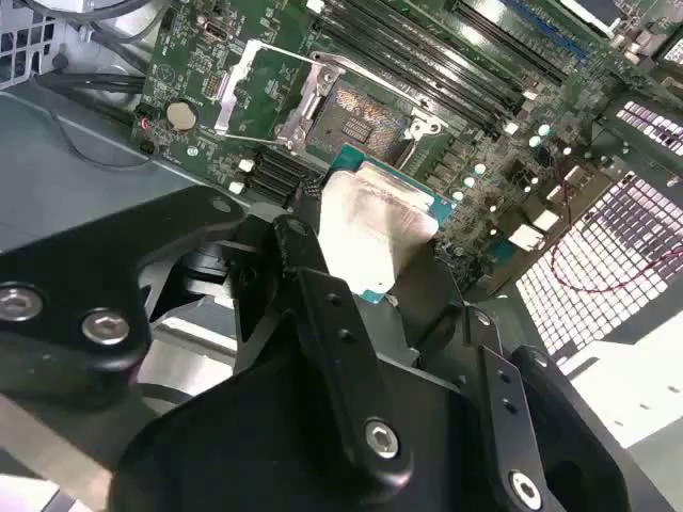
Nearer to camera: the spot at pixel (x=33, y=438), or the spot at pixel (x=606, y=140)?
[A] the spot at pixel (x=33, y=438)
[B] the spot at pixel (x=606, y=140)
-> [A] the spot at pixel (x=33, y=438)
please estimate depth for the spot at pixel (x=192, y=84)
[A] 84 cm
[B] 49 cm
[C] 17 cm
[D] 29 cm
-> [D] 29 cm
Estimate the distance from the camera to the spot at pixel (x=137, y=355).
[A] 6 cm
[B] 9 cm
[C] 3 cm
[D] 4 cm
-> [A] 6 cm
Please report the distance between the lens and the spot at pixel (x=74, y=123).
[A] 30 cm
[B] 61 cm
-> [A] 30 cm
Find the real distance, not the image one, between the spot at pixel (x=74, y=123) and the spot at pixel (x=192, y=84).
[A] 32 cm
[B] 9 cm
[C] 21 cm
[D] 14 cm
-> [B] 9 cm
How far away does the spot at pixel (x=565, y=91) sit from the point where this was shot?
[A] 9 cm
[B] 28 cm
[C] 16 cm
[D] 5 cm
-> [B] 28 cm
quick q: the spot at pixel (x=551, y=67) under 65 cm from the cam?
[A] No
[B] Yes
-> [B] Yes
